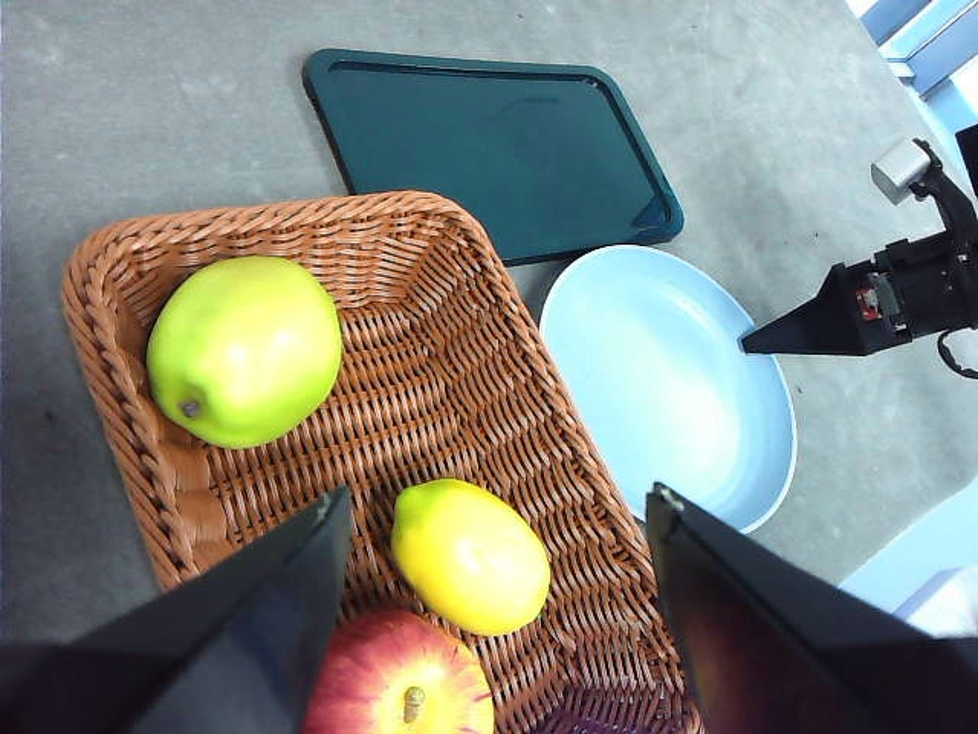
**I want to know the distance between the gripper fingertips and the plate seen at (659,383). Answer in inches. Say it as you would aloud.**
Fourteen inches

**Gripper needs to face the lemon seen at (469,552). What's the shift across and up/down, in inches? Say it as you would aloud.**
Left: zero inches, down: four inches

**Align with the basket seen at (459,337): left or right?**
Left

